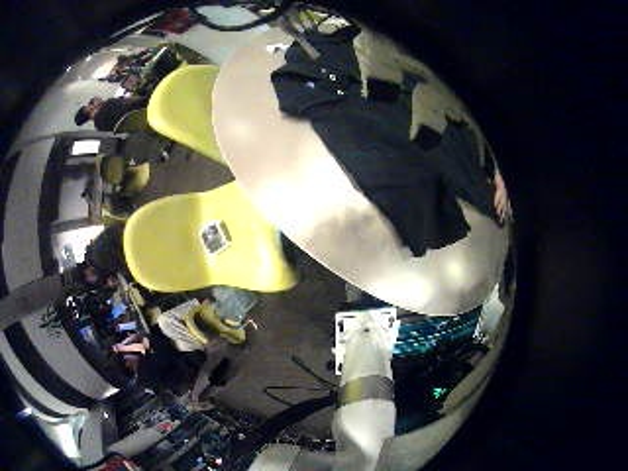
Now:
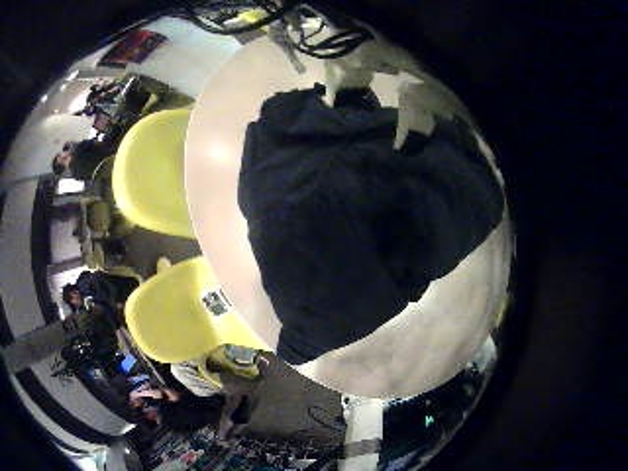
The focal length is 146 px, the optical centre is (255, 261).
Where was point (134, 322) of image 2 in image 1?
[130, 243]
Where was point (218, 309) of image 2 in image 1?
[216, 245]
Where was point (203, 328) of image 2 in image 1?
[197, 266]
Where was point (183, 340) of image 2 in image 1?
[175, 271]
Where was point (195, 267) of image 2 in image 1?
[200, 202]
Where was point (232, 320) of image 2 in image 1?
[227, 258]
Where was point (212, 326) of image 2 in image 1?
[207, 265]
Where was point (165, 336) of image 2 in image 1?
[158, 262]
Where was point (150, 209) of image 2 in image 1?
[175, 123]
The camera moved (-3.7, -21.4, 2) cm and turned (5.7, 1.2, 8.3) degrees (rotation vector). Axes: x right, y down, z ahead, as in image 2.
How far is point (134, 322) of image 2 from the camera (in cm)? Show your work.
In image 1: (130, 243)
Lens distortion: too large to triangulate
Depth ≈ 46.5 cm
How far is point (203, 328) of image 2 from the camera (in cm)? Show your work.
In image 1: (197, 266)
Lens distortion: too large to triangulate
Depth ≈ 71.1 cm
